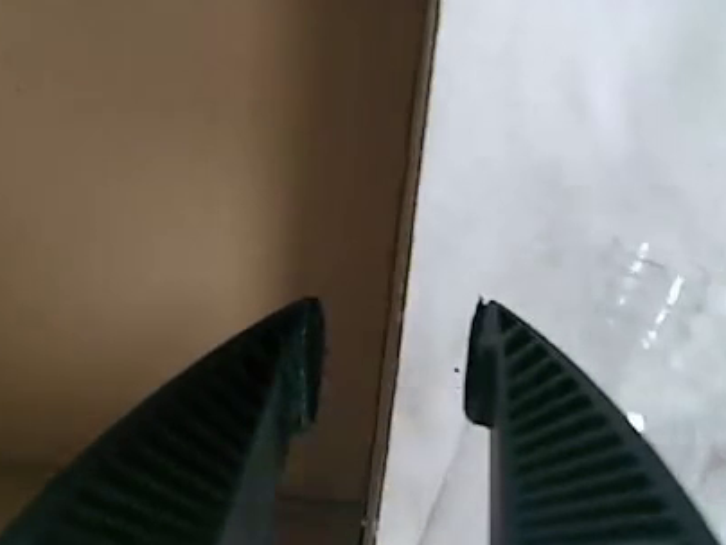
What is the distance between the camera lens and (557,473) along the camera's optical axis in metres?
0.098

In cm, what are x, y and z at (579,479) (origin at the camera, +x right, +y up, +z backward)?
(2.6, -2.4, -9.7)

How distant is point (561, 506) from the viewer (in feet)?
0.305

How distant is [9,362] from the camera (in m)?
0.206

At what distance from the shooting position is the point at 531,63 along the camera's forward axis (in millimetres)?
172

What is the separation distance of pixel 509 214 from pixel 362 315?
0.141 ft

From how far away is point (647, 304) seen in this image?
18.5 cm

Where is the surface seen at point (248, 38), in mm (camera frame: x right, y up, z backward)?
(-25, 52, -180)

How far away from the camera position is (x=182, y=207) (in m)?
0.192

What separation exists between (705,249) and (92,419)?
15.4 centimetres

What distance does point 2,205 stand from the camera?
19.5cm

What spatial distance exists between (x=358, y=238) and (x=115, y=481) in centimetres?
10.3

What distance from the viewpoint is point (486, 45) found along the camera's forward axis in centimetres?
17.1

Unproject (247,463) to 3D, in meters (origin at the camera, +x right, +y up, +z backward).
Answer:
(-0.014, -0.024, -0.103)

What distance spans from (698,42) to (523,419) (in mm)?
104

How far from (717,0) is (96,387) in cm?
16.9

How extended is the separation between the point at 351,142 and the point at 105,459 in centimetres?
10.4

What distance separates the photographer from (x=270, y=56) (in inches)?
7.10
